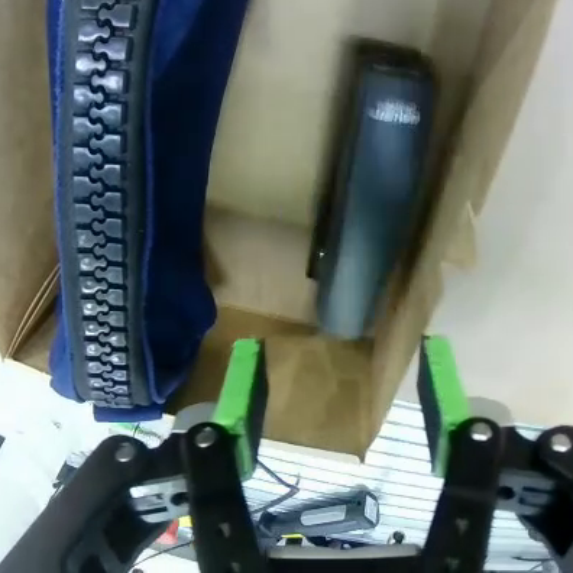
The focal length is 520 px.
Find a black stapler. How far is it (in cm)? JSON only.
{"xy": [376, 211], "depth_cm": 19.6}
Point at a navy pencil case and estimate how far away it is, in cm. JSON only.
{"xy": [129, 155], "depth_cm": 12.6}
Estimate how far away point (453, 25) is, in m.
0.193
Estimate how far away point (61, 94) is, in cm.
11.8
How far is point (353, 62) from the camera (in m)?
0.207
